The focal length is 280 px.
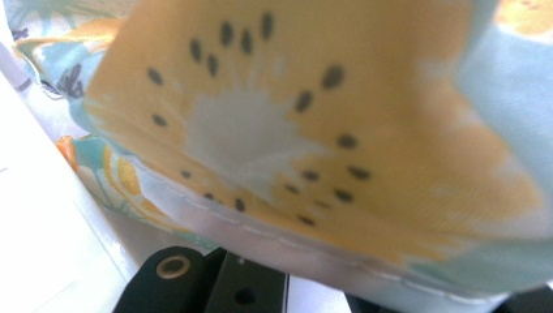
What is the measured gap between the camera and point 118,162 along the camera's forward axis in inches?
3.39

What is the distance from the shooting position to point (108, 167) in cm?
8.7

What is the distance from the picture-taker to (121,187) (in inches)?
3.51

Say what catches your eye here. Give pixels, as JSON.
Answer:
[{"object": "fabric", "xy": [313, 123]}]
